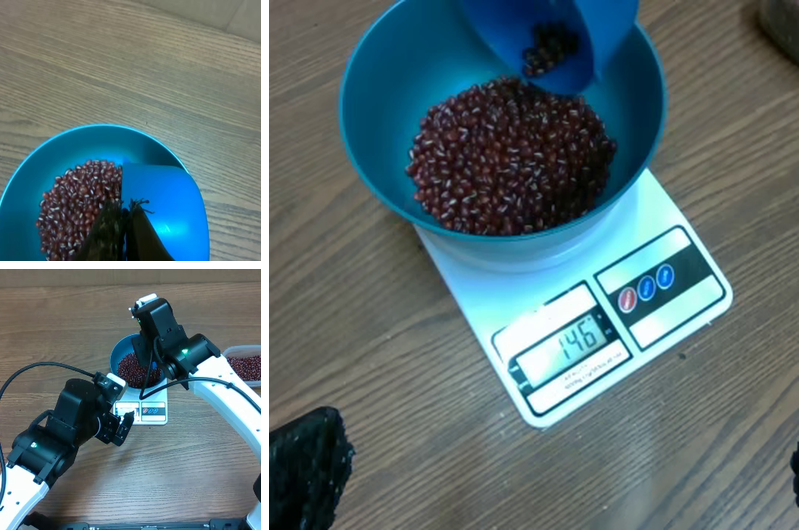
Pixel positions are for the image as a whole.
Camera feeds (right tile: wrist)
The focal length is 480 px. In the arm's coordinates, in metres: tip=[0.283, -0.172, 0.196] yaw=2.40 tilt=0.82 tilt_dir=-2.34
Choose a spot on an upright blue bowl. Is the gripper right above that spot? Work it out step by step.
Upright blue bowl: pixel (378, 140)
Going straight down, the gripper lands at: (569, 442)
Offset right in the picture ≈ -0.109 m
Offset up in the picture ≈ 0.156 m
Picture right, in the arm's axes = (cos(yaw), sin(yaw)) = (cos(2.40), sin(2.40)) = (-0.737, 0.675)
Picture up, in the arm's axes = (-sin(yaw), cos(yaw)) = (-0.675, -0.737)
Move = offset right × picture right + offset up × picture up = -0.109 × (-0.737, 0.675) + 0.156 × (-0.675, -0.737) = (-0.025, -0.189) m
New position = tip + move = (0.283, -0.172) + (-0.025, -0.189) = (0.258, -0.361) m
Distance to move = √((-0.025)² + (-0.189)²) = 0.191 m
Lined up (within 0.02 m)? 0.191 ≥ 0.02, so no
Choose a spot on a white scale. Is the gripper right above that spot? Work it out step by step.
White scale: pixel (496, 301)
Going straight down, the gripper lands at: (569, 442)
Offset right in the picture ≈ -0.047 m
Offset up in the picture ≈ 0.082 m
Picture right, in the arm's axes = (cos(yaw), sin(yaw)) = (cos(2.40), sin(2.40)) = (-0.737, 0.675)
Picture up, in the arm's axes = (-sin(yaw), cos(yaw)) = (-0.675, -0.737)
Move = offset right × picture right + offset up × picture up = -0.047 × (-0.737, 0.675) + 0.082 × (-0.675, -0.737) = (-0.021, -0.092) m
New position = tip + move = (0.283, -0.172) + (-0.021, -0.092) = (0.262, -0.264) m
Distance to move = √((-0.021)² + (-0.092)²) = 0.094 m
Lined up (within 0.02 m)? 0.094 ≥ 0.02, so no
